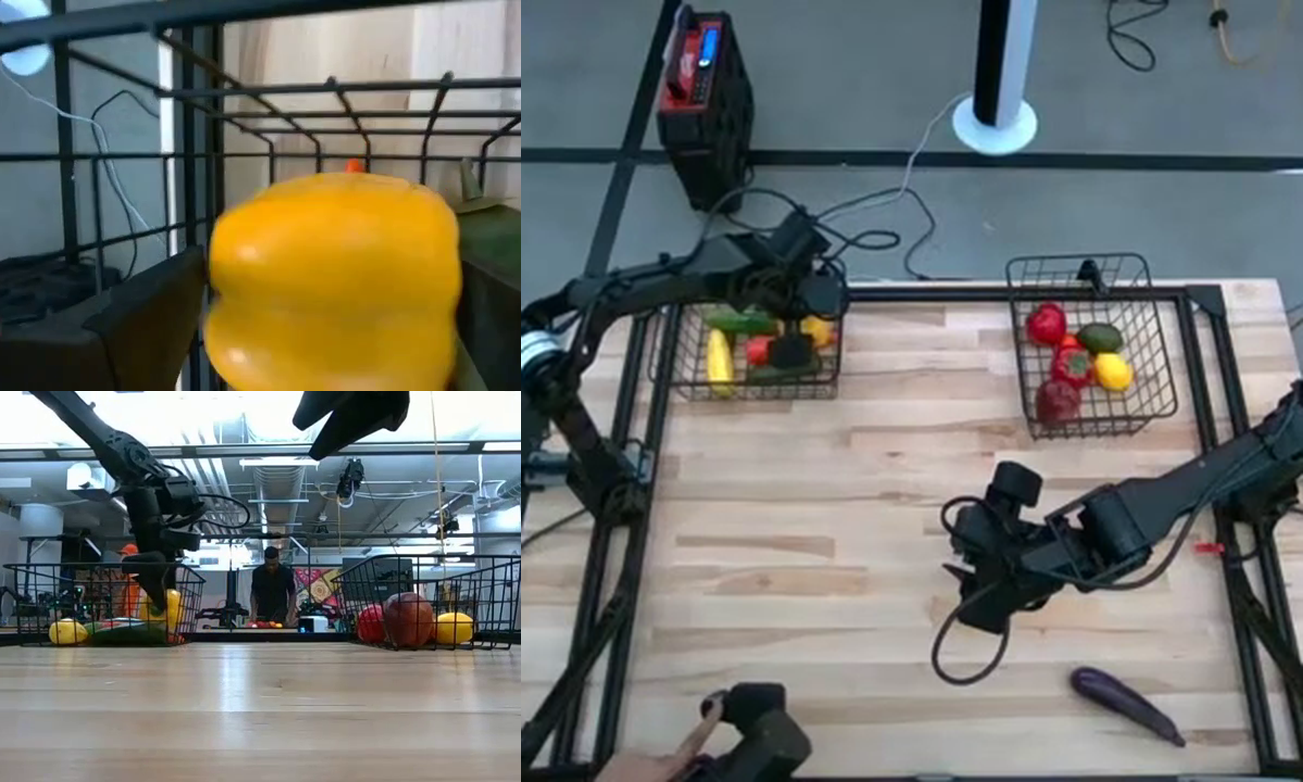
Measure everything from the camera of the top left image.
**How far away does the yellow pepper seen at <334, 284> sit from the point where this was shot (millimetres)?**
It's about 84 mm away.

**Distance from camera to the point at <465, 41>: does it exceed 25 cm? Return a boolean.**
False

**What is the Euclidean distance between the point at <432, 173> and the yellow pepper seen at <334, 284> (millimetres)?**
About 103 mm.

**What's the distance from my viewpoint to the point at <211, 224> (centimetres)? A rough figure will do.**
Around 19 cm.

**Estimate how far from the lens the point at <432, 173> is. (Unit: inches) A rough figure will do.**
Roughly 6 in from the viewpoint.

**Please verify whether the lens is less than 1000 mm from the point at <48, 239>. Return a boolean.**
False

